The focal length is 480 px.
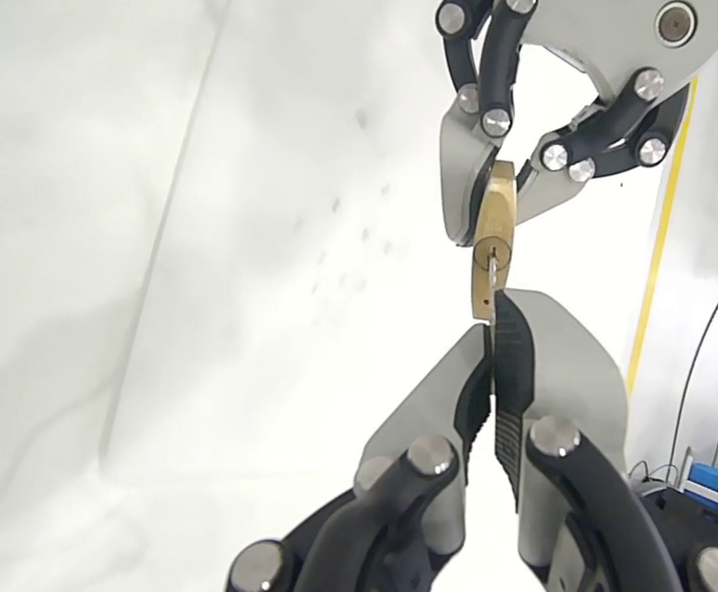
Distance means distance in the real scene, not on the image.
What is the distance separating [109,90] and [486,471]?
34.5cm

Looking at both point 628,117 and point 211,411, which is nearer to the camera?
point 628,117

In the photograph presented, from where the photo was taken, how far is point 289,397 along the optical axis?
0.917 ft

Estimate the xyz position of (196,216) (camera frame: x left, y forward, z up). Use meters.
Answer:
(0.073, 0.242, 0.036)

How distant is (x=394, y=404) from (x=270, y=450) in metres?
0.082

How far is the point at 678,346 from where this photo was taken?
84.30 inches

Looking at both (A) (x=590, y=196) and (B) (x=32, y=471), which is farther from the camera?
(A) (x=590, y=196)

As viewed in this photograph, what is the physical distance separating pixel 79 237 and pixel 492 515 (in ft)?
1.165

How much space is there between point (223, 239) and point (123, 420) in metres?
0.095

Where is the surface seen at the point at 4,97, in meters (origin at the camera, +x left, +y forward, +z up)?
(0.132, 0.204, 0.074)

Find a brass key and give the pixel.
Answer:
(487, 298)

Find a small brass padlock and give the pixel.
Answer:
(495, 219)

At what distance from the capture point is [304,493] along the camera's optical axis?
0.294 meters

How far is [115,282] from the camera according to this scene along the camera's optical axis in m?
0.232

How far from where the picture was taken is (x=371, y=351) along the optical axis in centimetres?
30.0

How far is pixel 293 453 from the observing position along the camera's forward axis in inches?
11.25

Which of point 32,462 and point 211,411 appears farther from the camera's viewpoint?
point 211,411

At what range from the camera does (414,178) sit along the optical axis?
0.294 m

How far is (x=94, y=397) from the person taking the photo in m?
0.235
